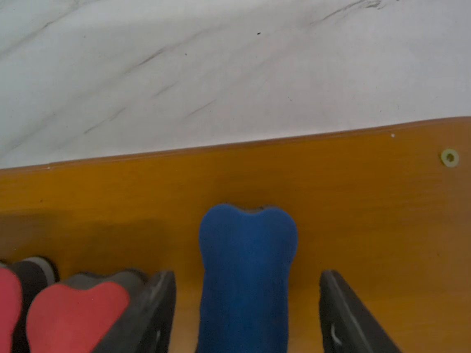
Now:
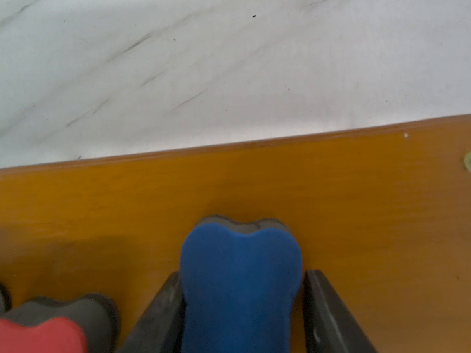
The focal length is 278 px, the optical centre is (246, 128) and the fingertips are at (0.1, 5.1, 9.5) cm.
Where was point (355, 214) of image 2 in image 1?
[350, 201]
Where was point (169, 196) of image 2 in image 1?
[194, 186]
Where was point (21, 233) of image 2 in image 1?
[69, 217]
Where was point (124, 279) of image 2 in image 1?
[155, 256]
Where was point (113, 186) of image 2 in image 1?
[147, 178]
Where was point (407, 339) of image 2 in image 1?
[397, 306]
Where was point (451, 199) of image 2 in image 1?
[431, 188]
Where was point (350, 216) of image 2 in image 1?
[346, 203]
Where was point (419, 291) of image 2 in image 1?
[405, 266]
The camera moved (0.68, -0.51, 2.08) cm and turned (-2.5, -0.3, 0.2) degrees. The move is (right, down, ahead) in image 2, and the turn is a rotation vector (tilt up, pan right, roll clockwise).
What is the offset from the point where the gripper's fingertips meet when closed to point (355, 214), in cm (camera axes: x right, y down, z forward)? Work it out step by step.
Same point in image 1: (350, 201)
Lens distortion: small
Without the rotation = (350, 201) rotated by (2.5, 0.3, -0.2) degrees = (351, 188)
Shift in y = 188 - 214 = -26 px
Pixels from centre = 188 - 128 = 60 px
Depth = (focal length * move down - pixels from centre * move ahead) / shift = (278 * (-0.51) - 60 * 2.08) / (-26) = (-141.78 - 124.8) / (-26) = -266.58 / (-26) = 10.3 cm
Right of the camera ≈ 4.0 cm
Down from the camera ≈ 3.0 cm
Offset = (right, down, depth) - fingertips = (4.0, 3.0, 10.3) - (0.1, 5.1, 9.5) = (3.9, -2.1, 0.8) cm
Between the fingers? no
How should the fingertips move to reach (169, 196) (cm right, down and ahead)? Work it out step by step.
Same point in image 1: (194, 186)
Lens distortion: small
Without the rotation = (194, 186) rotated by (2.5, 0.3, -0.2) degrees = (196, 174)
Shift in x = 196 - 169 = 27 px
Pixels from centre = 196 - 246 = -50 px
Depth = (focal length * move right - pixels from centre * move ahead) / shift = (278 * 0.68 - (-50) * 2.08) / 27 = (189.04 - (-104)) / 27 = 293.04 / 27 = 10.9 cm
Right of the camera ≈ -3.0 cm
Down from the camera ≈ 2.5 cm
Offset = (right, down, depth) - fingertips = (-3.0, 2.5, 10.9) - (0.1, 5.1, 9.5) = (-3.1, -2.6, 1.4) cm
Between the fingers? no
